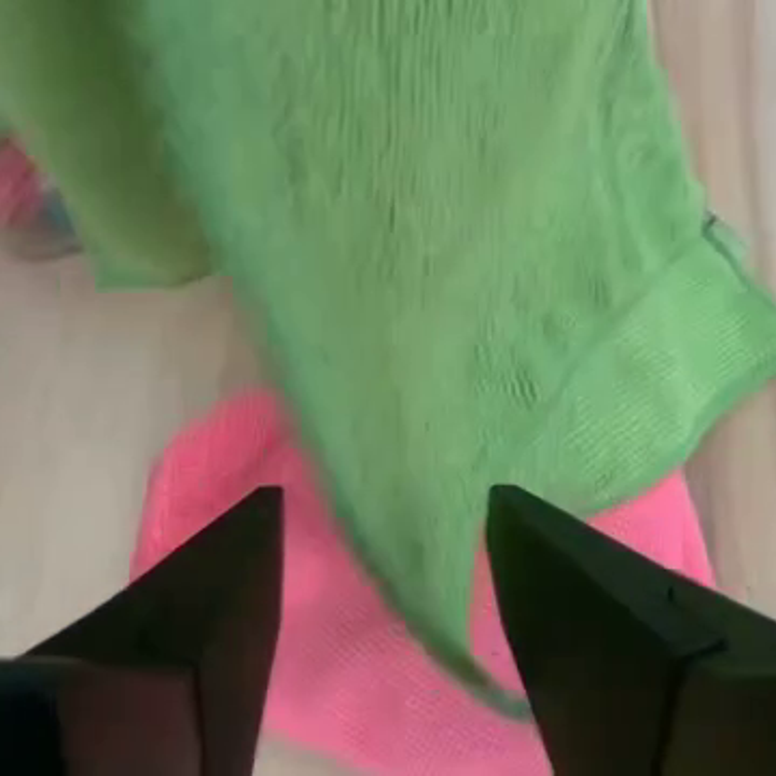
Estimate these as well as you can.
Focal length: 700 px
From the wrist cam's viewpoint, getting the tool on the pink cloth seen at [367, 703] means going down.
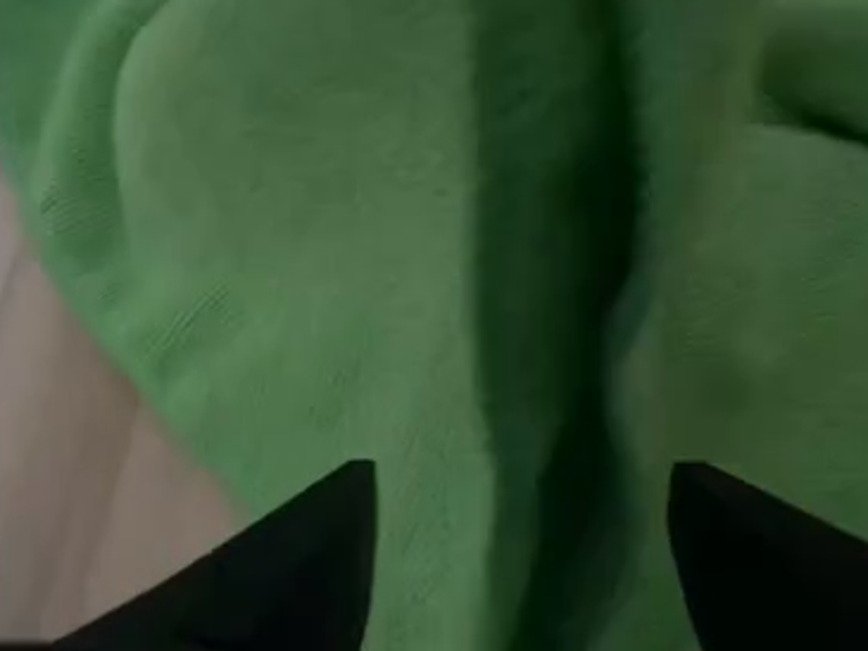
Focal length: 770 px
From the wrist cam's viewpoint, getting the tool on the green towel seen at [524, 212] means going up.
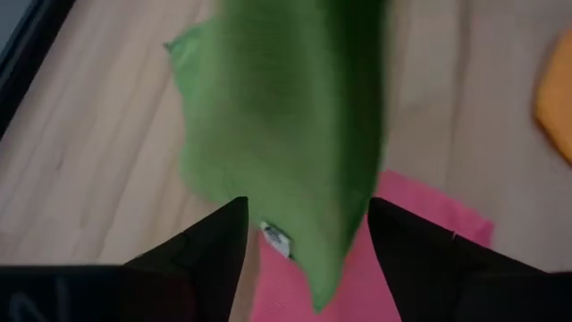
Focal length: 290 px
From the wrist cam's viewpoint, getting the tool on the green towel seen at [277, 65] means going up.
